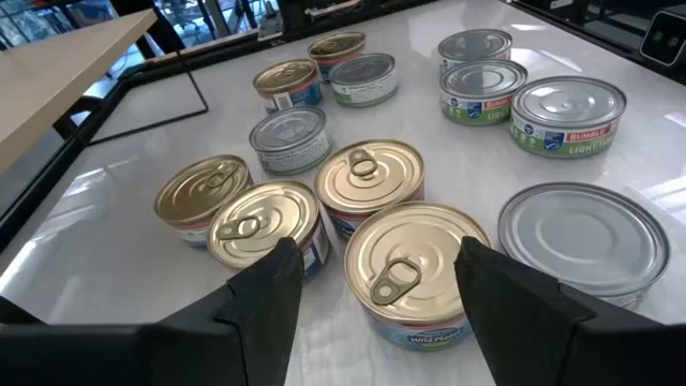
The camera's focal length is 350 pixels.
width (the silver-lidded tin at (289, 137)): 7 cm
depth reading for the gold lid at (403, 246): 21 cm
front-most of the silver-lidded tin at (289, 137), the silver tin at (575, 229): the silver tin
